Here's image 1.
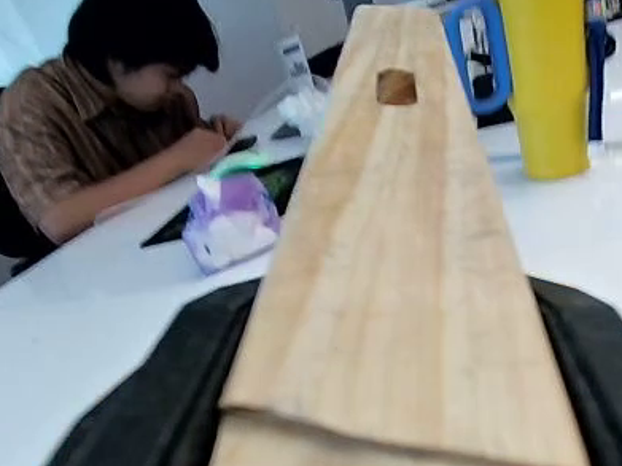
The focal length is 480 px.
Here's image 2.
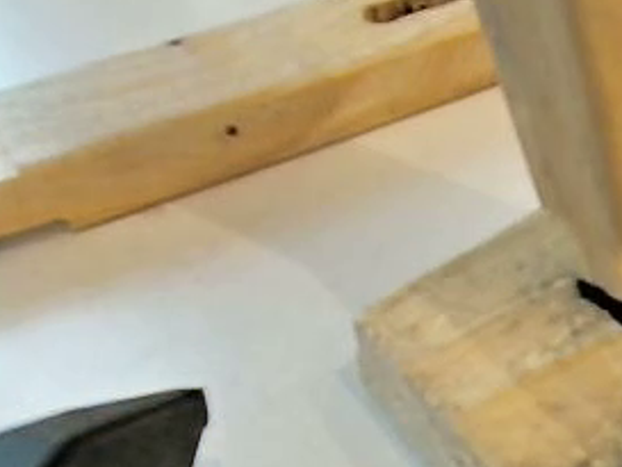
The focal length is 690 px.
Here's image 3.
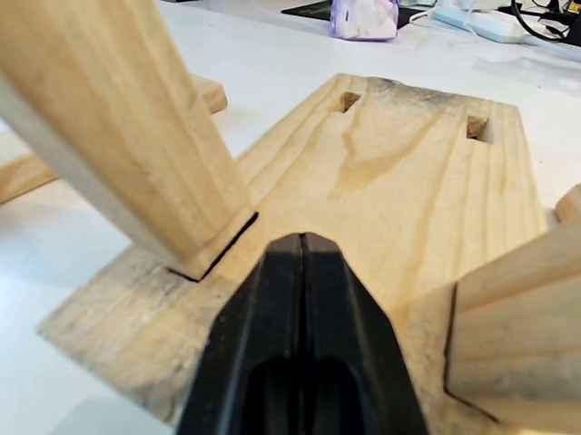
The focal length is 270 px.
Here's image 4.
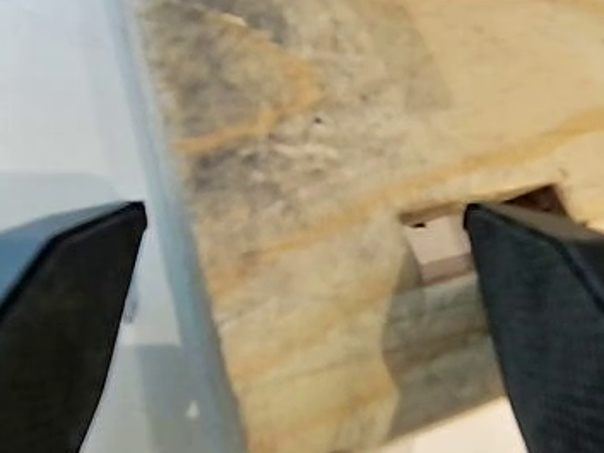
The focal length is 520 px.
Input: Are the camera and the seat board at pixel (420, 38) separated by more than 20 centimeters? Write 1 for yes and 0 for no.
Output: 0
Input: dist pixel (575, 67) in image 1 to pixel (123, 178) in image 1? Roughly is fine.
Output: Approx. 85 centimeters.
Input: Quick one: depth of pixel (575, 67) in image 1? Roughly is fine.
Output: Approx. 43 centimeters.
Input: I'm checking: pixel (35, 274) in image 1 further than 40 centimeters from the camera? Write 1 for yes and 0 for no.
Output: 1
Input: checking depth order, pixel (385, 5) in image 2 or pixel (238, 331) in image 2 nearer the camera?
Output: Pixel (238, 331) in image 2.
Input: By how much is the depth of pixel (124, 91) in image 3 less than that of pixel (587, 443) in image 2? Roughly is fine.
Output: 3 centimeters.
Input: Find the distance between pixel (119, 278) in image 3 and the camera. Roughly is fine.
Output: Approx. 9 centimeters.
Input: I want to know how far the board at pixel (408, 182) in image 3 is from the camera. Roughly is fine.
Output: Approx. 13 centimeters.
